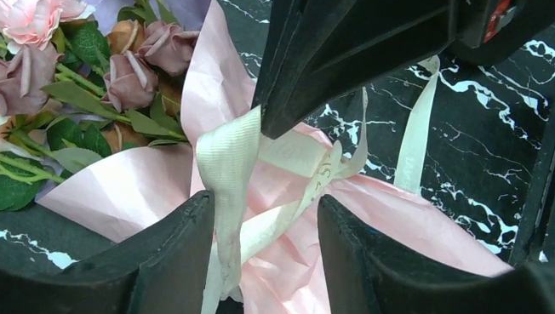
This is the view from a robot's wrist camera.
direct distance the surface at (394, 4)–the surface at (452, 276) = 9.3 centimeters
the surface at (394, 4) camera depth = 12.4 centimeters
range to the surface at (150, 48) = 24.4 centimeters
